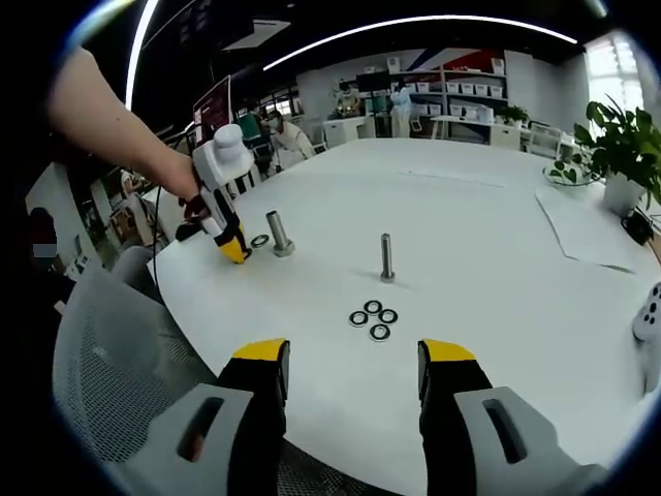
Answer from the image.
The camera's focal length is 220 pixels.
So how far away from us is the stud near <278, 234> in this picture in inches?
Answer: 12.2
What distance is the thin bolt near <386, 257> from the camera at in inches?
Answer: 9.1
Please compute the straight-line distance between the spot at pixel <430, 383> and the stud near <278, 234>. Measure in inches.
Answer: 11.2
